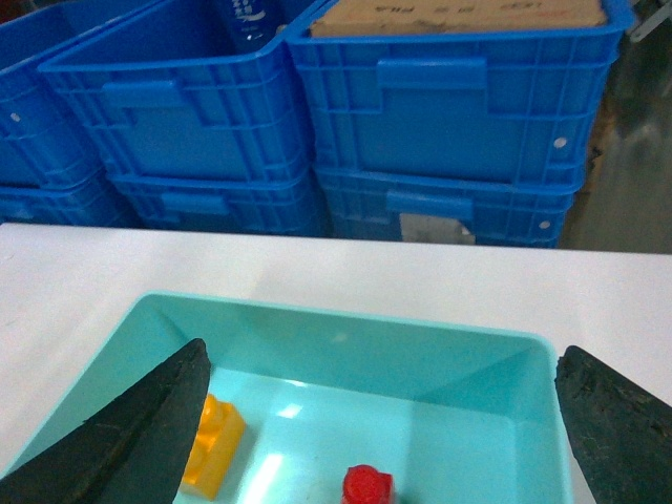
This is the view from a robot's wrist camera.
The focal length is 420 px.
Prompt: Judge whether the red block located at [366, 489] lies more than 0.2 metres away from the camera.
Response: yes

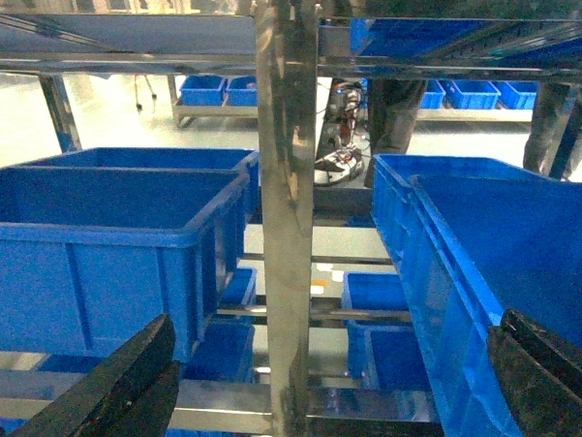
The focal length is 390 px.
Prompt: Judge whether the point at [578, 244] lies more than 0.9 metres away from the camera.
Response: no

